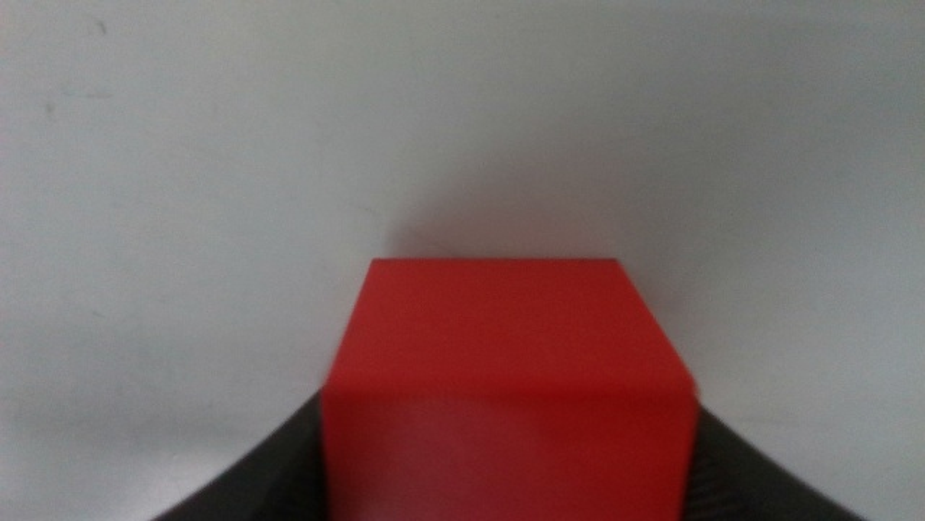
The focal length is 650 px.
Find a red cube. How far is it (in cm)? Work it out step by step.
Location: (505, 368)
Endpoints: (323, 390), (695, 390)
Size in pixels = 695 - 323 = 372 px
Real size: about 5.0 cm
Depth = focal length * real size / size in pixels = 650 * 5.0 / 372 = 8.7 cm
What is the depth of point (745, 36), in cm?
12.1
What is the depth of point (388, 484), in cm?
9.1
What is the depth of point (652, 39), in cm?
12.2
